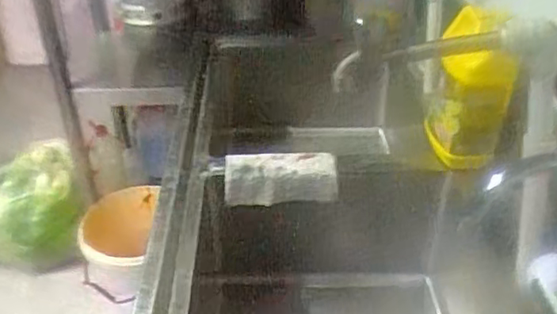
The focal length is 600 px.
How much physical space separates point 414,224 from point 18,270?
48.53 inches

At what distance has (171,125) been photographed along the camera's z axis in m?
1.688

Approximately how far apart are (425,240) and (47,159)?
1.236 metres

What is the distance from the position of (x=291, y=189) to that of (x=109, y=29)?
1085mm

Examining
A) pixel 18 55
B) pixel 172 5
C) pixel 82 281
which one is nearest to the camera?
pixel 172 5

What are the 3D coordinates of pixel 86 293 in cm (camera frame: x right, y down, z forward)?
(-53.3, 38.1, 166.2)

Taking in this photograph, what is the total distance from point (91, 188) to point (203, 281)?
3.025 feet

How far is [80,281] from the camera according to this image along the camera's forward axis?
1.675 metres

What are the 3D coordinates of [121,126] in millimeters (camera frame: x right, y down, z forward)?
(-528, -102, 2034)

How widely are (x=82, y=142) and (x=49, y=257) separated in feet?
1.144

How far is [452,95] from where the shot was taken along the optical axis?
0.938 m

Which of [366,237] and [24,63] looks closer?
[366,237]

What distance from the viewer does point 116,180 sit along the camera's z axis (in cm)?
187.7

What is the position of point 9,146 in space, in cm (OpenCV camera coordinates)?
(-82.0, -3.2, 184.2)

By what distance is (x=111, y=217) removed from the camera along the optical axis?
5.812 ft

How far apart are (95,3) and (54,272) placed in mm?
825

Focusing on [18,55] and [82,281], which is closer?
[82,281]

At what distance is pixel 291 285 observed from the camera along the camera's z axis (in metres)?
1.083

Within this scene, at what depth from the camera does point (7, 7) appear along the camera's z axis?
2.218 m

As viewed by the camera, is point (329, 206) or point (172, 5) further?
point (172, 5)

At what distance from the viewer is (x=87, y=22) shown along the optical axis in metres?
1.942

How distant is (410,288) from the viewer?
1.080m

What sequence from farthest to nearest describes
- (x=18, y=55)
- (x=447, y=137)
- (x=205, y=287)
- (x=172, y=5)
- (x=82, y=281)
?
(x=18, y=55), (x=82, y=281), (x=172, y=5), (x=205, y=287), (x=447, y=137)
